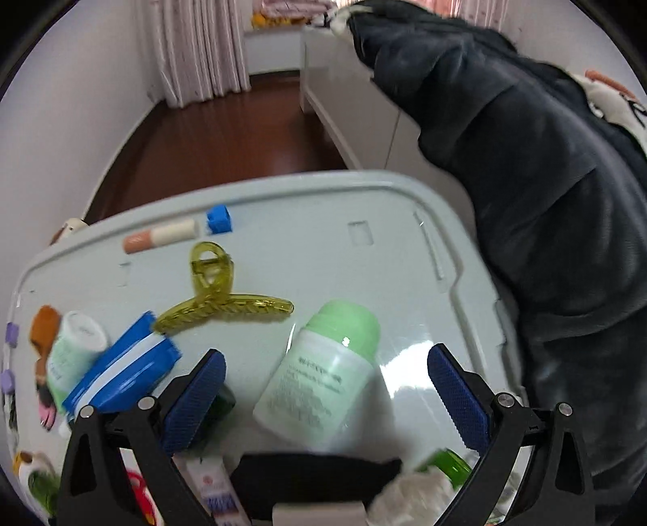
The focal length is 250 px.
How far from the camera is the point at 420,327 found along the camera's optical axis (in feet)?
0.56

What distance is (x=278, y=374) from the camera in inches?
4.65

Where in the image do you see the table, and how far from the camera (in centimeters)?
[323, 242], 19.9 centimeters

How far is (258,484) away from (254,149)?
105.9 centimetres

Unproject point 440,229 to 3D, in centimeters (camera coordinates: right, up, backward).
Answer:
(10.6, 4.8, -21.1)

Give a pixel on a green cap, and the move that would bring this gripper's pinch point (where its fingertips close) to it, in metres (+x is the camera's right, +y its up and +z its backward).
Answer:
(347, 328), offset (0.010, 0.012, 0.005)

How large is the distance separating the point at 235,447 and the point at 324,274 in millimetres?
139

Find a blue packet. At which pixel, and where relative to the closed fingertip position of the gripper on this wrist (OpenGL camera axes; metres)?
(121, 372), offset (-0.141, -0.026, 0.011)

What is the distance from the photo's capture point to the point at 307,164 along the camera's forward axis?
2.805ft

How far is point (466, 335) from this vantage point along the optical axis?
0.17 meters

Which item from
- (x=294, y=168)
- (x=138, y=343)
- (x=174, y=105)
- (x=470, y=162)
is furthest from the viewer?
(x=174, y=105)

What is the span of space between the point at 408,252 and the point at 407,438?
144mm

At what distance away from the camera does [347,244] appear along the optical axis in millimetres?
199

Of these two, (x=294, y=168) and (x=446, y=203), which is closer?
(x=446, y=203)

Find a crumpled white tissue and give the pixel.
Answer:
(409,497)

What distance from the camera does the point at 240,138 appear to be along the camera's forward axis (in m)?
0.93

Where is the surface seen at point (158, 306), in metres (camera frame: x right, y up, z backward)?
(-0.134, -0.020, -0.165)

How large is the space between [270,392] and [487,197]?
9.78 inches

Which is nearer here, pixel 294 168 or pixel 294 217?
pixel 294 217

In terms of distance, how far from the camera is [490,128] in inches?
6.29

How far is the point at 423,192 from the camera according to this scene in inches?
8.95
